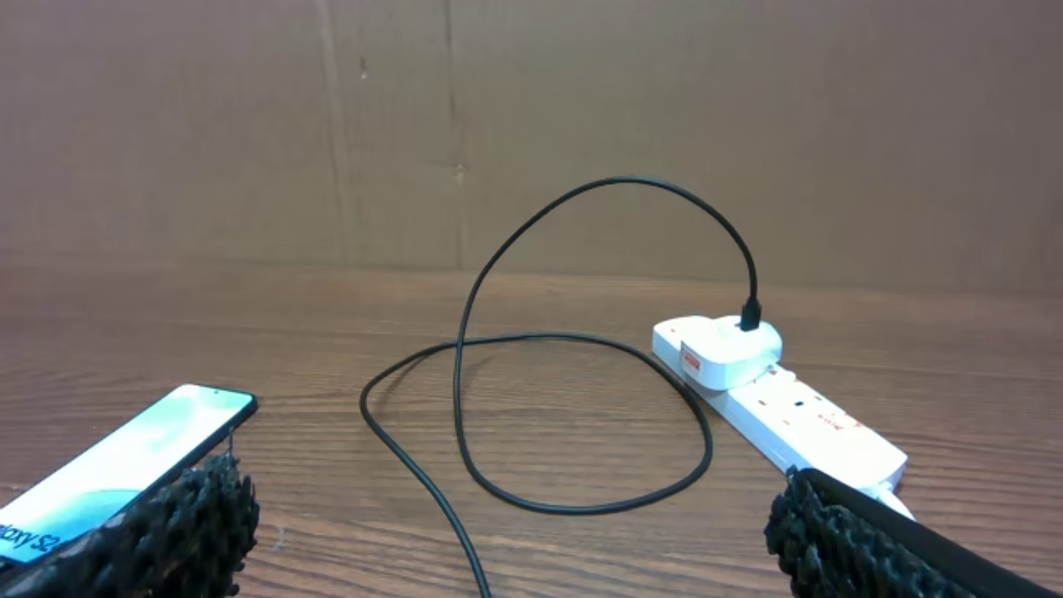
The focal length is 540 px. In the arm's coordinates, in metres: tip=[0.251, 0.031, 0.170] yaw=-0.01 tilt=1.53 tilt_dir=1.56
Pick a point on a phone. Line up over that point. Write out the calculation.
Phone: at (135, 462)
Going straight down, the gripper lands: below the picture
Error right in the picture ≈ -0.264 m
Error up in the picture ≈ 0.196 m
Picture right, in the arm's axes = (cos(yaw), sin(yaw)) = (cos(-0.01), sin(-0.01)) = (1.000, -0.010)
Picture up, in the arm's axes = (-sin(yaw), cos(yaw)) = (0.010, 1.000)
Move = error right × picture right + error up × picture up = -0.264 × (1.000, -0.010) + 0.196 × (0.010, 1.000) = (-0.262, 0.199) m
New position = tip + move = (0.251, 0.031) + (-0.262, 0.199) = (-0.011, 0.230) m
Length of the move = √((-0.262)² + 0.199²) = 0.329 m
Lined up to begin with (within 0.02 m)? 0.329 ≥ 0.02, so no
